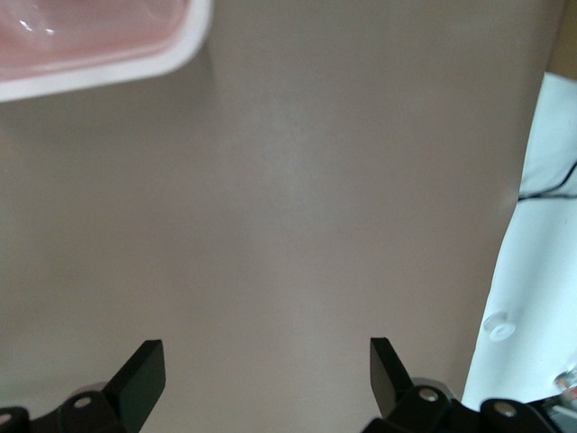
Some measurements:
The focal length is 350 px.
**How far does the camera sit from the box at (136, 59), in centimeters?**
It's about 30 cm away.

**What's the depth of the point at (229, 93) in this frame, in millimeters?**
I'd say 427 mm.

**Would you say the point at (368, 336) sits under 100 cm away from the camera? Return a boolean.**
true

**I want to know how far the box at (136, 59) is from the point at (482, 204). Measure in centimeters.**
It's about 55 cm.

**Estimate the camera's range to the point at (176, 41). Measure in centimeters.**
Approximately 30 cm.

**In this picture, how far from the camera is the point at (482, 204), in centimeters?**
The point at (482, 204) sits about 58 cm away.

